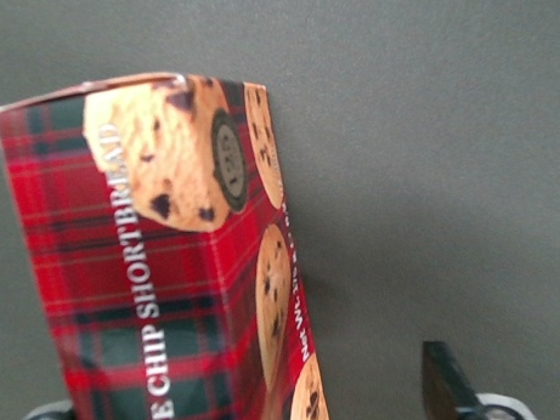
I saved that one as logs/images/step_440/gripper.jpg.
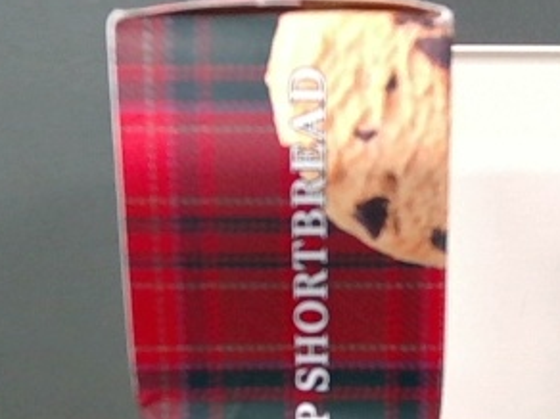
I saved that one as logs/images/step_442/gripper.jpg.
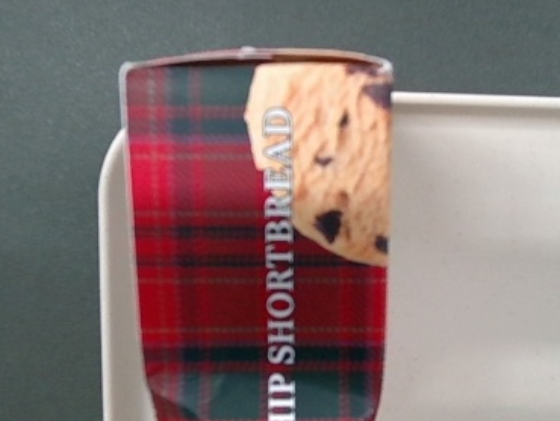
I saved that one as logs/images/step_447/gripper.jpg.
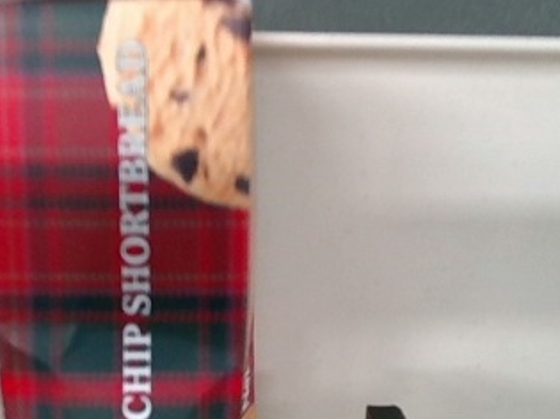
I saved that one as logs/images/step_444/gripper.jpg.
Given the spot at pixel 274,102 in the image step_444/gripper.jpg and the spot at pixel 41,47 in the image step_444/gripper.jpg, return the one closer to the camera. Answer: It looks like the spot at pixel 41,47 in the image step_444/gripper.jpg is nearer.
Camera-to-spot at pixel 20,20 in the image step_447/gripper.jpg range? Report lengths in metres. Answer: About 0.196 meters from the camera.
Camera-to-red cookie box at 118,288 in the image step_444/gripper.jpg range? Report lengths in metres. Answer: 0.116 meters from the camera.
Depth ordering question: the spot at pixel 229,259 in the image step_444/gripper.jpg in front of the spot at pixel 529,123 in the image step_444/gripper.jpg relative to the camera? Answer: Yes.
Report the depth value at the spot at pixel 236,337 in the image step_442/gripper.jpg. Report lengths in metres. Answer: Approximately 0.090 meters.
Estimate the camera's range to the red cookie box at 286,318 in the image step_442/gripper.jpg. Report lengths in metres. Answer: 0.088 meters or so.
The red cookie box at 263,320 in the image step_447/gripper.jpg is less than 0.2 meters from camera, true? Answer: Yes.
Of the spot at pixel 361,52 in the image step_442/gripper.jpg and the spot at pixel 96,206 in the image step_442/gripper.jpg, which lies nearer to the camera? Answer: The spot at pixel 361,52 in the image step_442/gripper.jpg is nearer.
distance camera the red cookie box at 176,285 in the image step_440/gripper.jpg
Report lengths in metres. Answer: It's about 0.097 meters away.
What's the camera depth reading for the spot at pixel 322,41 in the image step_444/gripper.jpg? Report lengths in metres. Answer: Close to 0.184 meters.
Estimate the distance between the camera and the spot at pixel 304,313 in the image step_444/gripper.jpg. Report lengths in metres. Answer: It's roughly 0.196 meters from the lens.
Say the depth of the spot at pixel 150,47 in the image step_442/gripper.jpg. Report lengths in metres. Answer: Approximately 0.089 meters.
